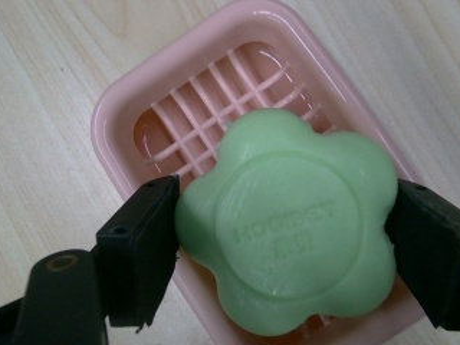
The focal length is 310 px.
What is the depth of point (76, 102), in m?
0.14
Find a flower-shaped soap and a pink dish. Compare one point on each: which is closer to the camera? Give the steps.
Flower-shaped soap: at (281, 216), depth: about 7.7 cm
Pink dish: at (249, 62), depth: about 11.9 cm
Compare the depths: 7.7 < 11.9
Answer: flower-shaped soap
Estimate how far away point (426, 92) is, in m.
0.13
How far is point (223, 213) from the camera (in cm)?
7.0
